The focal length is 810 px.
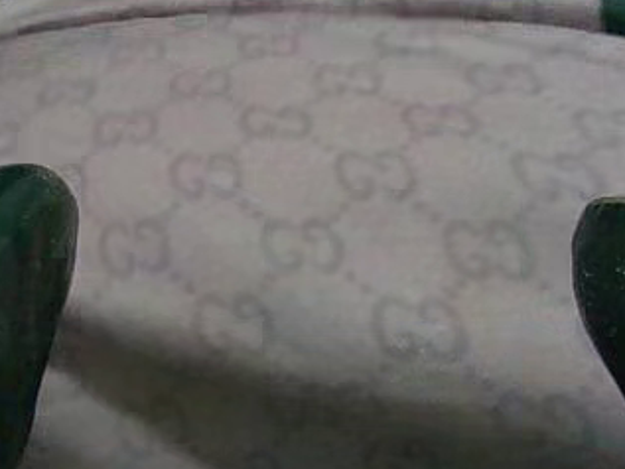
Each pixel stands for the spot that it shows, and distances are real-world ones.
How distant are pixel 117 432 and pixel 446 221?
0.080 m

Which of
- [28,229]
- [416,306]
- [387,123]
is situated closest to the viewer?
[28,229]

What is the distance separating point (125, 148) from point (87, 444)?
6.4 cm

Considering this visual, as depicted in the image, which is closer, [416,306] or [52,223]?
[52,223]

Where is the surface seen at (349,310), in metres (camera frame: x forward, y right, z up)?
(0.142, 0.006, -0.013)

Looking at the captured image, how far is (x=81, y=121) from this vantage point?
7.44 inches

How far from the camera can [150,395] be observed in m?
0.160

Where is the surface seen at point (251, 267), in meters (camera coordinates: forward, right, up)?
(0.149, -0.012, -0.006)

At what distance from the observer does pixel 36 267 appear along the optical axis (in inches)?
3.42

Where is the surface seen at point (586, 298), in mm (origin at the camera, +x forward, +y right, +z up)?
(105, 34, -8)

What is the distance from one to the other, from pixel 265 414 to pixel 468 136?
0.068 metres

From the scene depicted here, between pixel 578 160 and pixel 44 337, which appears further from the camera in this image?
pixel 578 160

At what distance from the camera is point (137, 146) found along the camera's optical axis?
17.7 cm

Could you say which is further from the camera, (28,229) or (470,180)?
(470,180)

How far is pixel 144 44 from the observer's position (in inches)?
8.40

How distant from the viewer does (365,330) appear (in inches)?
5.57

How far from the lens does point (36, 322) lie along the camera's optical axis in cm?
8.8

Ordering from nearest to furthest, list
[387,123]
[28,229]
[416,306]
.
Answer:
[28,229]
[416,306]
[387,123]

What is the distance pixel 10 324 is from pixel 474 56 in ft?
0.442

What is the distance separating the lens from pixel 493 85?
0.174 meters

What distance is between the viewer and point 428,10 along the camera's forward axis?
0.678 feet

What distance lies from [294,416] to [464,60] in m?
0.088

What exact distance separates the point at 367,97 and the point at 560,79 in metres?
0.041
